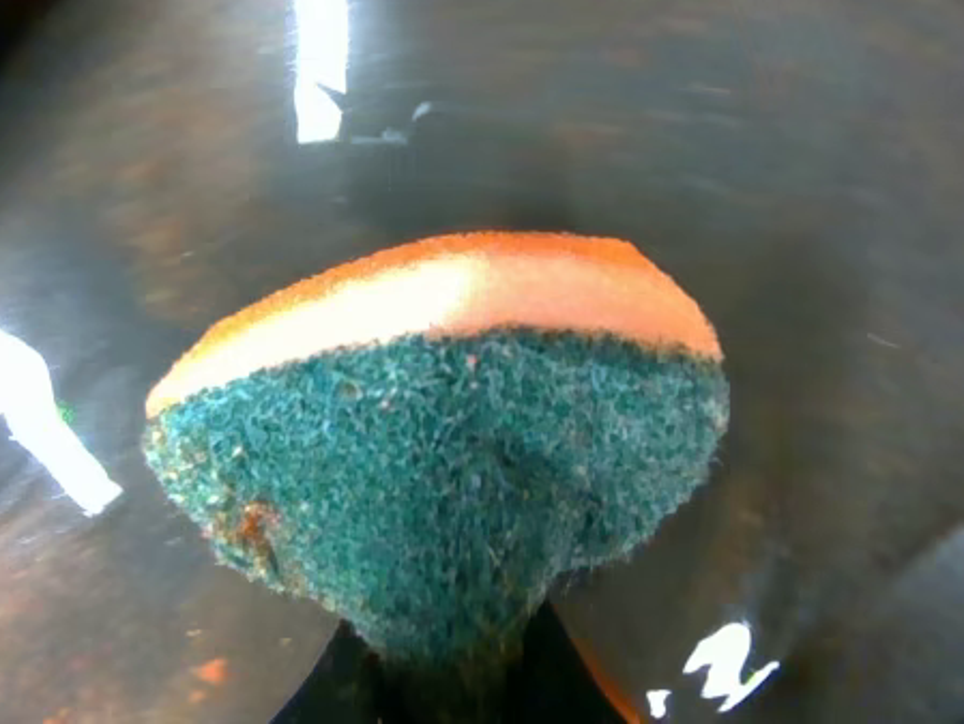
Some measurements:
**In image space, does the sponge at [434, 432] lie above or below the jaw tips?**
above

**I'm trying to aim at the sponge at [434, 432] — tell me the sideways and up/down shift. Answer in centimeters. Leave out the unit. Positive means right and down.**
0, -4

